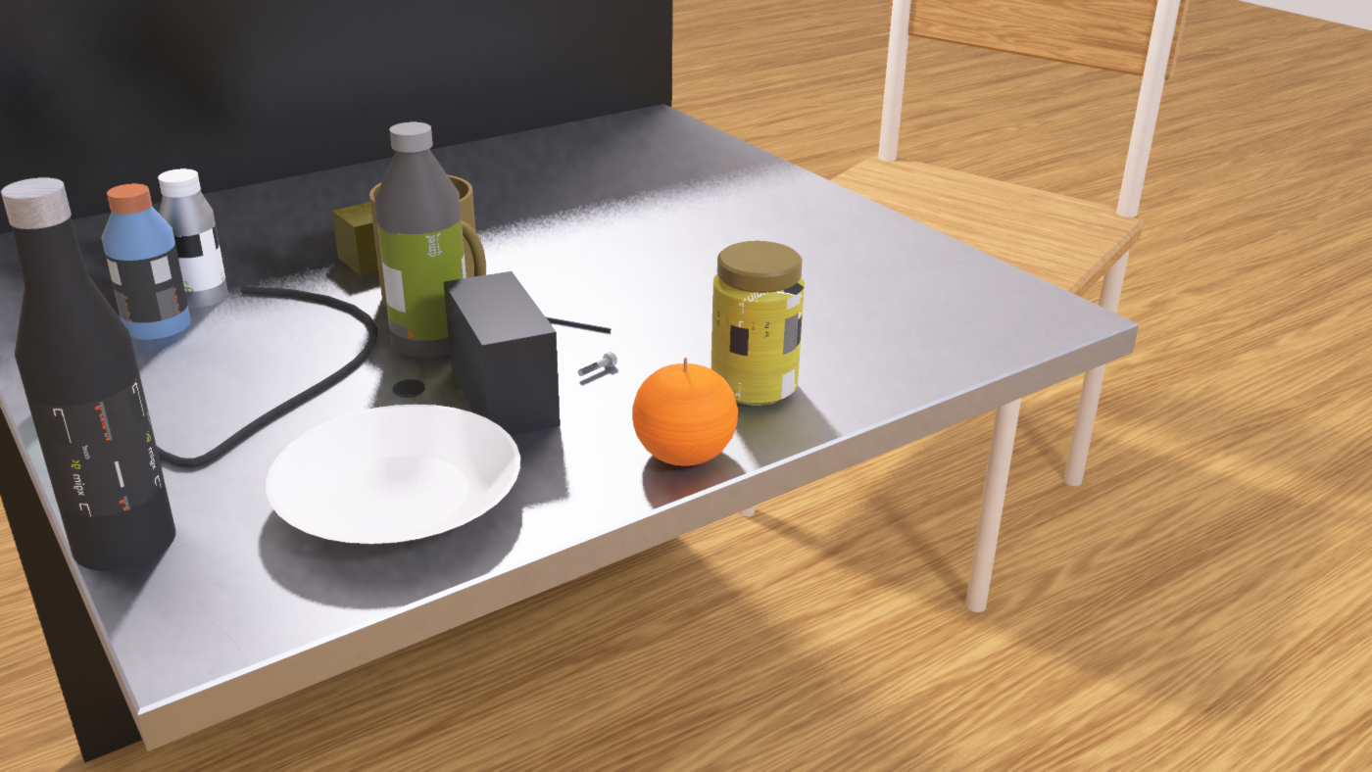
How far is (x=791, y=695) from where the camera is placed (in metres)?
1.594

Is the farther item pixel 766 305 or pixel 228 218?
pixel 228 218

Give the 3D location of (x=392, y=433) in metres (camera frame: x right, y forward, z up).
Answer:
(-0.202, 0.866, -0.033)

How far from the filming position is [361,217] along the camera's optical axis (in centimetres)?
111.3

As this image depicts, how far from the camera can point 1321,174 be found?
326.5cm

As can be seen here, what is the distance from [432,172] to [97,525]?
1.139 ft

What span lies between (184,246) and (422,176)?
0.794 ft

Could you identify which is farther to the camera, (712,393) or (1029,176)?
(1029,176)

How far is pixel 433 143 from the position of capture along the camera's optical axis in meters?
1.403

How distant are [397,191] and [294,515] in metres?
0.274

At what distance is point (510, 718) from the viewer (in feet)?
5.093

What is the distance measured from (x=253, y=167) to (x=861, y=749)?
96.0cm

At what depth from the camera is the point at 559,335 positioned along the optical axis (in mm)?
1022

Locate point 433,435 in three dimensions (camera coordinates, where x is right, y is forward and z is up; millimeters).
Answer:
(-174, 866, -34)

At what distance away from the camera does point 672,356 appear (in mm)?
995

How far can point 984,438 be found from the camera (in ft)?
6.987

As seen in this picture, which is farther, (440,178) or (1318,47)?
(1318,47)

